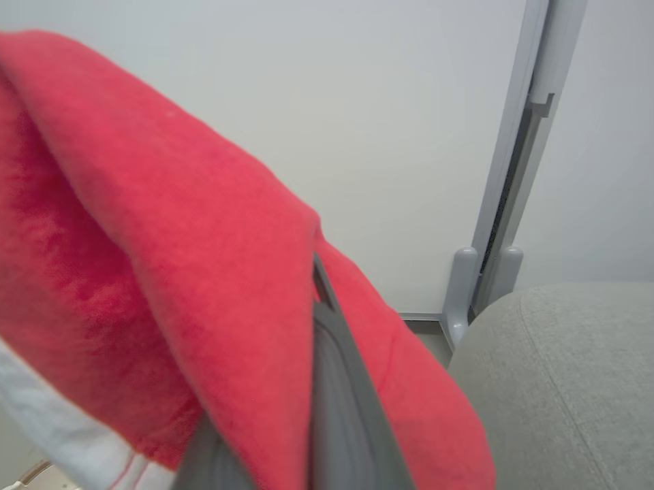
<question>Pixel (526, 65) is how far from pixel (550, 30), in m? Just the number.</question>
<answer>0.049</answer>
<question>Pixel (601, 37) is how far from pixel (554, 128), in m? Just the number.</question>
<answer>0.125</answer>
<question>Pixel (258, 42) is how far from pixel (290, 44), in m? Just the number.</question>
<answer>0.045</answer>
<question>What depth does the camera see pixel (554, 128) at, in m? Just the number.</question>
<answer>0.515</answer>
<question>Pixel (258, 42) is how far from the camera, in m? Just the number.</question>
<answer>0.455</answer>
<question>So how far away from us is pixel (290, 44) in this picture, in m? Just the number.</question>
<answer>0.457</answer>
